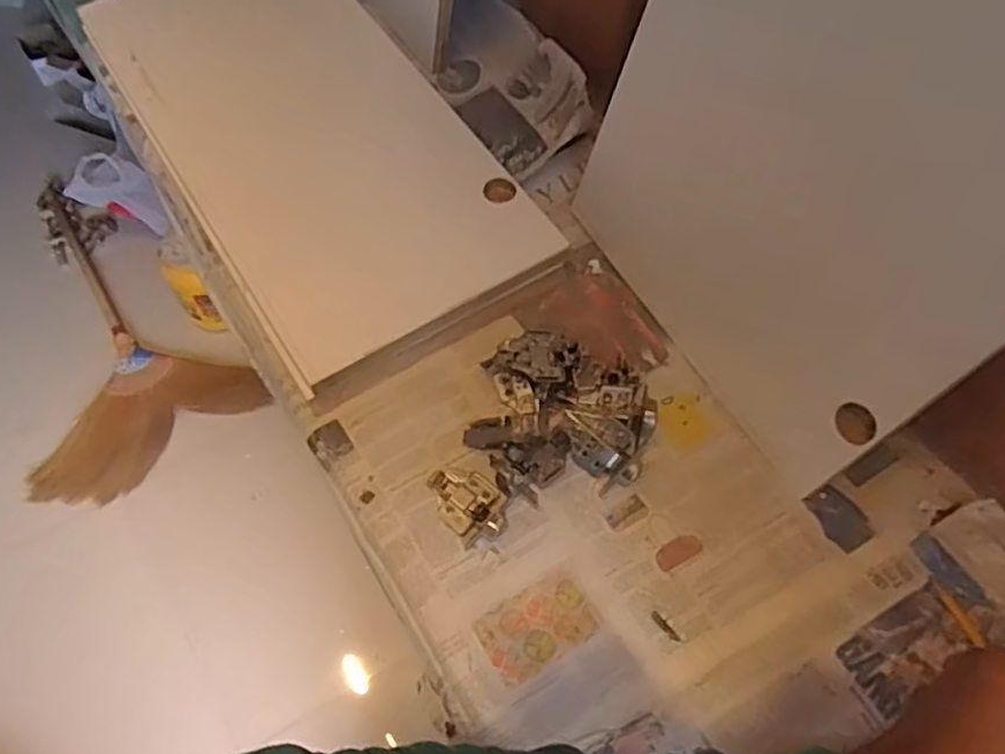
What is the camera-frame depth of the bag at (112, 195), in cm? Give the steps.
Opposite edges: (66, 183), (171, 227)
Physical span parallel to the image plane ~ 26.0 cm
Apparent span = sqrt((171 - 66)**2 + (227 - 183)**2) = 114 px
Focal length ~ 720 px
Depth = focal length * physical span / apparent span = 720 * 26.0 / 114 = 164.2 cm
